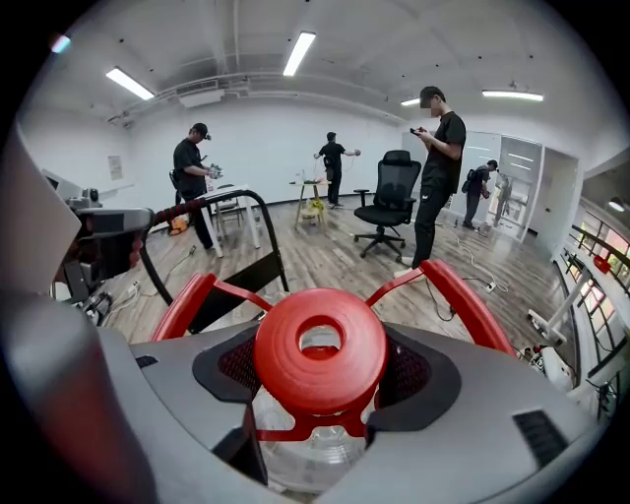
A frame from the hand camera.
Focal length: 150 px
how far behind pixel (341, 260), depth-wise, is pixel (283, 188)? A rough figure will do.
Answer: 7 feet
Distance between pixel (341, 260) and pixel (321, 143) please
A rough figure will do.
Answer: 12 feet
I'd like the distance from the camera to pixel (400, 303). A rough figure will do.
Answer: 3 feet
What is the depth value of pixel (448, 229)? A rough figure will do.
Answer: 7 feet
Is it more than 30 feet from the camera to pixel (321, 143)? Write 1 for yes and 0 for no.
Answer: 0
